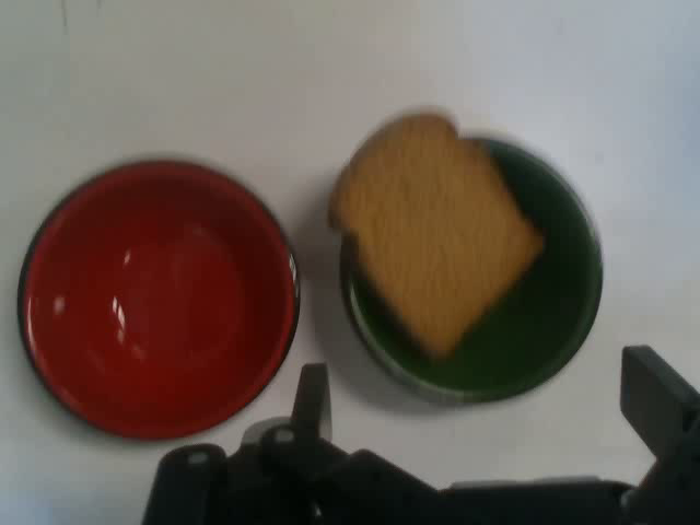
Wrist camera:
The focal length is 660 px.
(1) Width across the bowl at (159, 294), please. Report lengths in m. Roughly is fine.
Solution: 0.16 metres
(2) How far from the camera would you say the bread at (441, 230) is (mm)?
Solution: 371 millimetres
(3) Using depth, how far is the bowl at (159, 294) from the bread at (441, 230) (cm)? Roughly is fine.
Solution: 18 centimetres
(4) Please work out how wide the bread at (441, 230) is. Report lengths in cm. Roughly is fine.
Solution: 10 centimetres
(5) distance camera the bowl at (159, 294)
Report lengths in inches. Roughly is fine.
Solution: 16 inches
